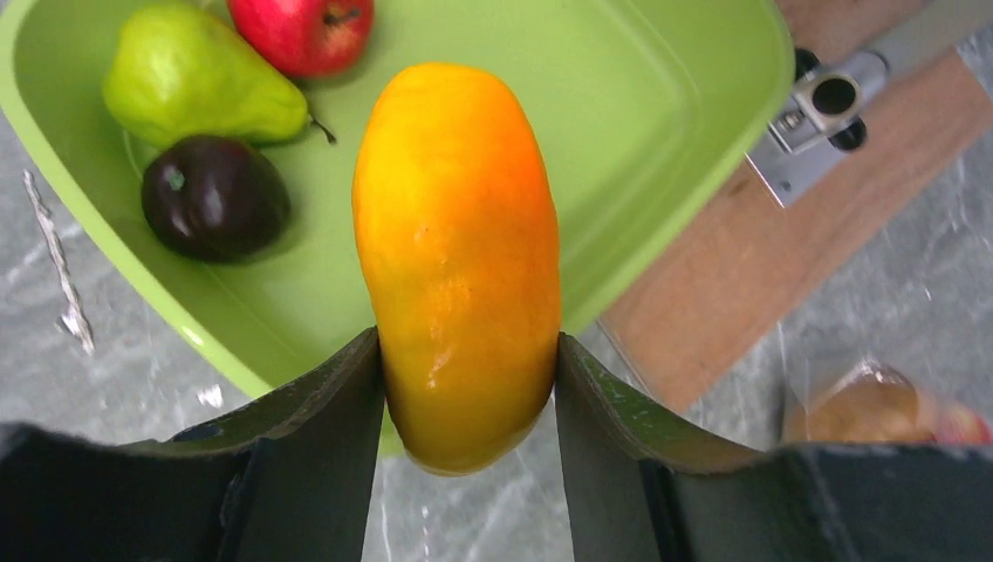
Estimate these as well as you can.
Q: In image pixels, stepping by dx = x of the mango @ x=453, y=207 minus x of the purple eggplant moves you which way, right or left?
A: Right
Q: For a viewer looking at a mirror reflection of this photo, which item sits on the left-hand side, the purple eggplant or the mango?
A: The mango
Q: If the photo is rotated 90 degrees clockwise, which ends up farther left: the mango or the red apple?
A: The mango
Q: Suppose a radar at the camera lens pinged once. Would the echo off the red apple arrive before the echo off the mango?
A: No
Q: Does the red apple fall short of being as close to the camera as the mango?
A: Yes
